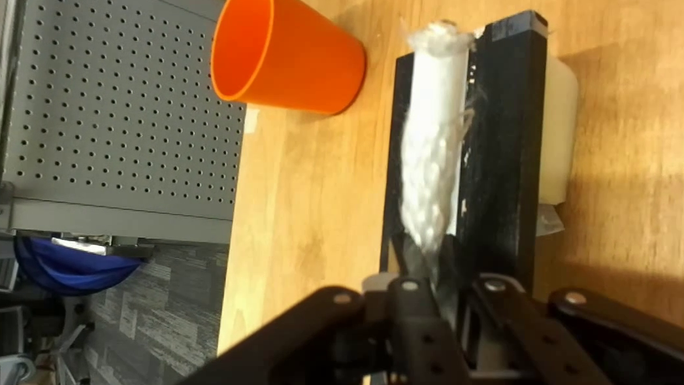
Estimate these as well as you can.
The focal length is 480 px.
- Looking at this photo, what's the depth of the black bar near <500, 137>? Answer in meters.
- 0.177 meters.
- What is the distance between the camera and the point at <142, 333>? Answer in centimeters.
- 267.0 centimeters.
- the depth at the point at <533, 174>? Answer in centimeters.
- 17.3 centimeters.
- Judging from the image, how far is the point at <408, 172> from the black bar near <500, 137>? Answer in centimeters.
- 4.5 centimeters.
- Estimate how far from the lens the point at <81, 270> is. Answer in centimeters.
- 248.9 centimeters.
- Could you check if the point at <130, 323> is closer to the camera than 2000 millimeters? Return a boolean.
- False
